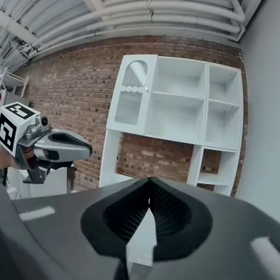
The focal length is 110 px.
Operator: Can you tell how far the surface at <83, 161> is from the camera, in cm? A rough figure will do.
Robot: 128 cm
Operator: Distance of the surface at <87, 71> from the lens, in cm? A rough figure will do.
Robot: 125 cm
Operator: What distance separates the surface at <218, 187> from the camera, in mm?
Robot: 770 mm
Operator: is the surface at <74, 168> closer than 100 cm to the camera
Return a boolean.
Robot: false
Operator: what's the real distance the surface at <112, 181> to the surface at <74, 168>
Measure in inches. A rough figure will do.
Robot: 25 in
